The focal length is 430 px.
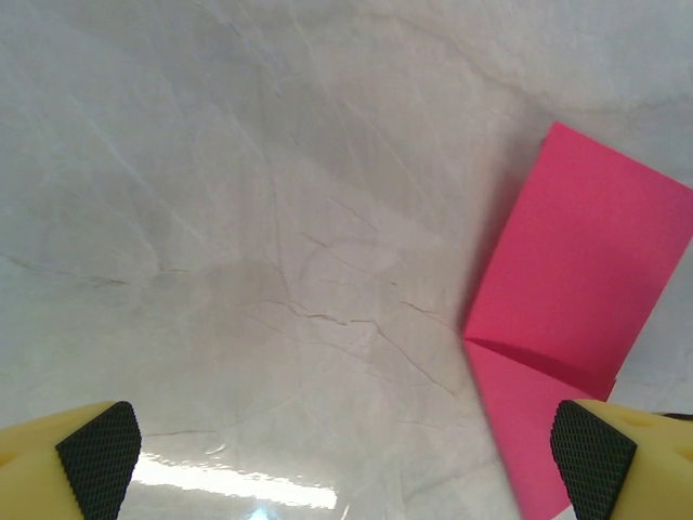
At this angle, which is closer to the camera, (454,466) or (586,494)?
(586,494)

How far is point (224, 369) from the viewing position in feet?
0.479

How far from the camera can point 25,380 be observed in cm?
12.0

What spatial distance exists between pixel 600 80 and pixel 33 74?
247 millimetres

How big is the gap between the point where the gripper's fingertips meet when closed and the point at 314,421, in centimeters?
7.7

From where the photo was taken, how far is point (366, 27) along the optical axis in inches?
6.16

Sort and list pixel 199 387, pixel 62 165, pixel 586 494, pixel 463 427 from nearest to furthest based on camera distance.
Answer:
pixel 586 494, pixel 62 165, pixel 199 387, pixel 463 427

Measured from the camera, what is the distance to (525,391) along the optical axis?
19.3 centimetres

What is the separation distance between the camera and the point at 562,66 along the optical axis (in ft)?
0.675

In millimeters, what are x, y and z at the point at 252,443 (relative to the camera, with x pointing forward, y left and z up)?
(154, 32, -66)

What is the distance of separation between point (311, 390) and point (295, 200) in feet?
0.236

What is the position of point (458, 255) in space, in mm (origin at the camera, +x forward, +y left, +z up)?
(188, -52, 3)

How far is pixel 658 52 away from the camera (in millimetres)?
239

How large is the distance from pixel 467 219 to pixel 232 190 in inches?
4.08

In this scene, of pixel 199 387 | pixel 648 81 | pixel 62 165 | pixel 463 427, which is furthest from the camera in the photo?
pixel 648 81

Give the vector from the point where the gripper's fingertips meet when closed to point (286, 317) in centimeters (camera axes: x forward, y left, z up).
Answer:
(6.2, 2.0, 1.5)

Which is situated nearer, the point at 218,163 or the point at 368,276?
the point at 218,163

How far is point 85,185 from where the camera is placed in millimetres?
122

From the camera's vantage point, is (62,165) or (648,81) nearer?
(62,165)

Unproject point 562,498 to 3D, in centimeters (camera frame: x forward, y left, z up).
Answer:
(20.6, -10.9, -11.6)

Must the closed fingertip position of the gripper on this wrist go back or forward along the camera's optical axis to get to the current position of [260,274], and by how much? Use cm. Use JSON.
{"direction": "forward", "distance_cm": 5.6}

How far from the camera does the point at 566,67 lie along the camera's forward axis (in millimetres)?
207

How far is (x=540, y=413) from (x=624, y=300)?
0.063 metres

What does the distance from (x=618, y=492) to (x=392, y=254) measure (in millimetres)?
112

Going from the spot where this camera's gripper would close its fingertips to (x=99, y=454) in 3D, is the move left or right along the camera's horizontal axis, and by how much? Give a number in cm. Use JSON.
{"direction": "left", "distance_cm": 4.6}

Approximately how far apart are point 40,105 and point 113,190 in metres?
0.028

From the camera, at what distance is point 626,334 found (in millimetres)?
188
